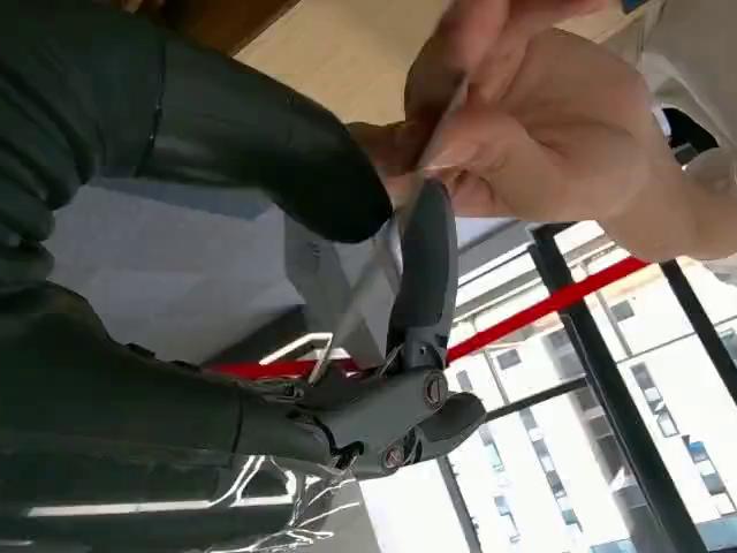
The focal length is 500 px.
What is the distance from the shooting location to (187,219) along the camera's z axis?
1.947 m

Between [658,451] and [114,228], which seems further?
[658,451]

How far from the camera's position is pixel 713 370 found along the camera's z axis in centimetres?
289.7

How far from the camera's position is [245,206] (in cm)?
201.6

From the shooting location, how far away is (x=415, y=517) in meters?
3.307

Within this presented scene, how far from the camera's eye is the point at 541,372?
364.5 centimetres

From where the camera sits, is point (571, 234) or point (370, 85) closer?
point (370, 85)

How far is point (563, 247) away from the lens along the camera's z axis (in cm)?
354.1

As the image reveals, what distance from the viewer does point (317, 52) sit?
40.9 centimetres

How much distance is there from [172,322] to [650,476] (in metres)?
2.946

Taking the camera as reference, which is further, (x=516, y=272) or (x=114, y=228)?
(x=516, y=272)

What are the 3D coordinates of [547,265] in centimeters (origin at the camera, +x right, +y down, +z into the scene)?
(124.6, -7.6, 339.4)

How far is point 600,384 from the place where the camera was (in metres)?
3.095

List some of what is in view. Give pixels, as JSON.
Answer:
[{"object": "card", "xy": [371, 283]}]

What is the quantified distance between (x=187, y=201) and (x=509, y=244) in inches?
90.07

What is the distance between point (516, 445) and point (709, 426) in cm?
127.8

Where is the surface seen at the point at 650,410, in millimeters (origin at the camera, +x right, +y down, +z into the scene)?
(1814, 865, 3084)

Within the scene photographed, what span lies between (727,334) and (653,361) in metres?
0.448
